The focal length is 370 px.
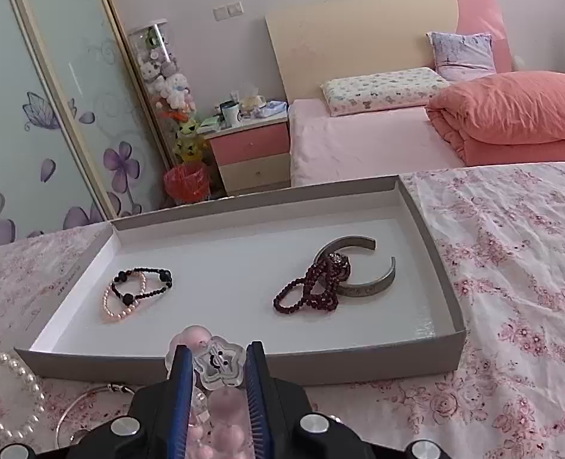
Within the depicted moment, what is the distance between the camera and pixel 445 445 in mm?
154

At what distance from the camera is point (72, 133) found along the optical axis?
1413mm

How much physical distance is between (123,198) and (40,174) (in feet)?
1.889

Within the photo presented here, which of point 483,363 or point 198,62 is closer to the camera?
point 483,363

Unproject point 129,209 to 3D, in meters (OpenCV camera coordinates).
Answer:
(-0.802, -0.116, 1.830)

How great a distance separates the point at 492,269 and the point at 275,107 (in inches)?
74.95

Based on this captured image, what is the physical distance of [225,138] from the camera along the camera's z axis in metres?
1.953

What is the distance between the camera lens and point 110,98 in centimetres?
176.9

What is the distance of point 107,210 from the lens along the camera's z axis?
1.618 m

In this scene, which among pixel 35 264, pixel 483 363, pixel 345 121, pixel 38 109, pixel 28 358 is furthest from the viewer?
pixel 345 121

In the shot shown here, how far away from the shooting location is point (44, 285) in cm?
37.5

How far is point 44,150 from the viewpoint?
4.106ft

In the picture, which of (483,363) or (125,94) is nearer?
(483,363)

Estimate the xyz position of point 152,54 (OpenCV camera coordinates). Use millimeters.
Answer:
(-697, -1020, 1843)

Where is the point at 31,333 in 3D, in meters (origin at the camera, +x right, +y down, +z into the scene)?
(-0.211, 0.086, 0.250)

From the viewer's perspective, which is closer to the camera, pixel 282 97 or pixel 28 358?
pixel 28 358

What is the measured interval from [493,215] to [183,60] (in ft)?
7.143

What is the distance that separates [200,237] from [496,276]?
28.7 centimetres

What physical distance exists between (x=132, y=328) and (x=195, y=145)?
1.944 m

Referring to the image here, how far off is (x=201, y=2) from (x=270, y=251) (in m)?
2.118

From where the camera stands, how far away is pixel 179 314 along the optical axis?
28.5 centimetres

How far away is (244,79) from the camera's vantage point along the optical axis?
83.58 inches

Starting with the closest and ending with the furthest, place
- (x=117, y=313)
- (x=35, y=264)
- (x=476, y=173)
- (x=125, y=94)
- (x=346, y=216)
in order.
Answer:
(x=117, y=313) < (x=346, y=216) < (x=476, y=173) < (x=35, y=264) < (x=125, y=94)
